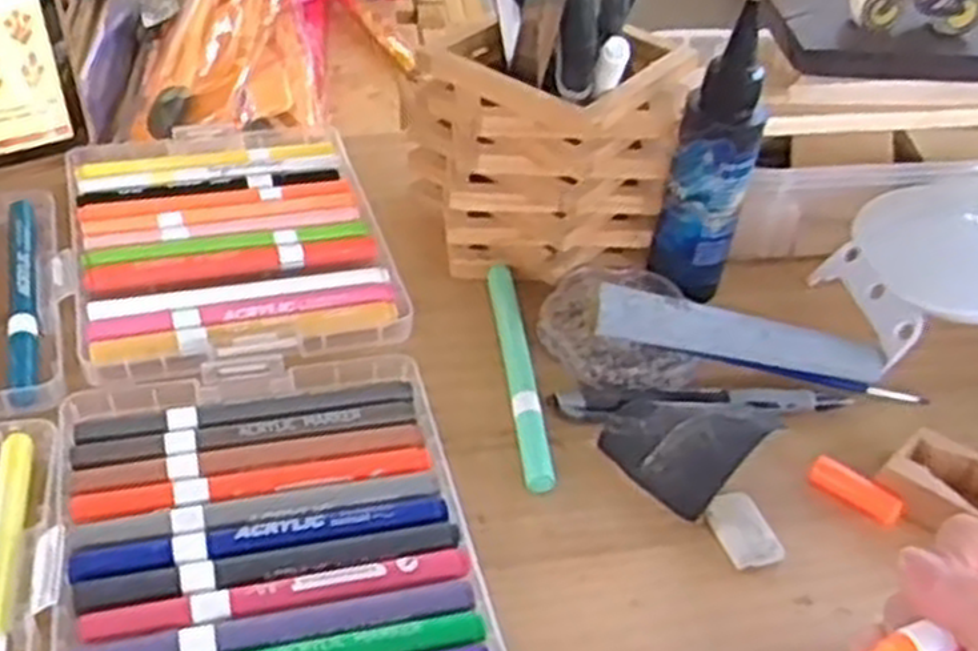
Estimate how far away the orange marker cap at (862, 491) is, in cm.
44.6
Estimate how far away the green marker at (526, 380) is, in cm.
48.7
